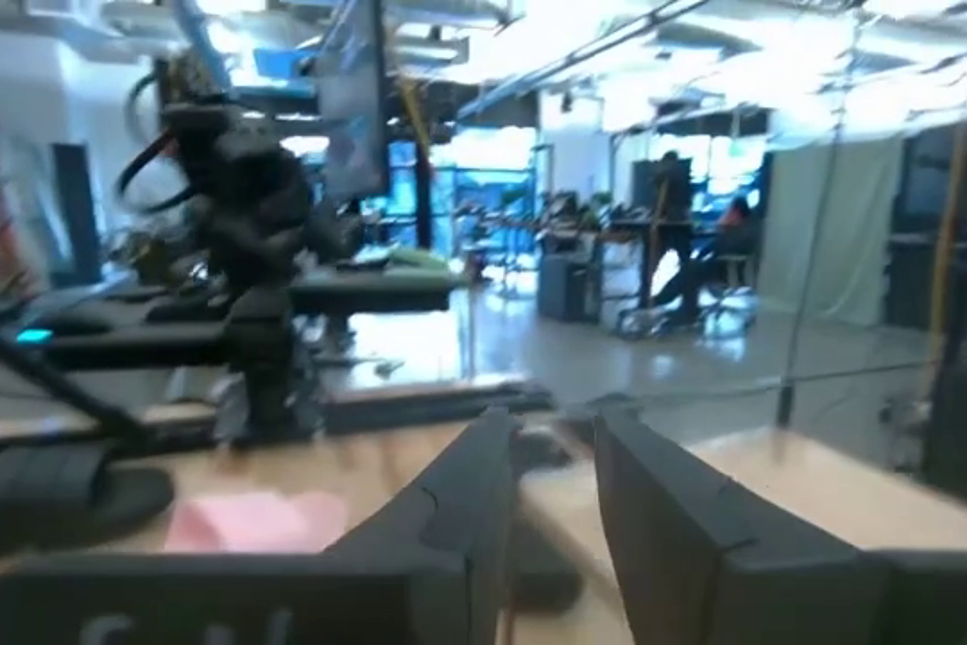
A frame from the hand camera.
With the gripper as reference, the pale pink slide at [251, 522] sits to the left.
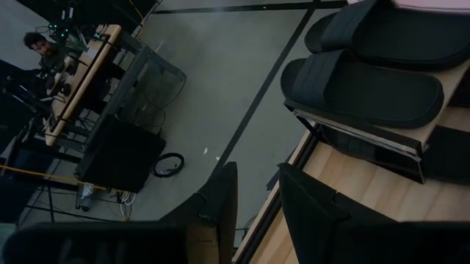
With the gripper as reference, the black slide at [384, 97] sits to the right.
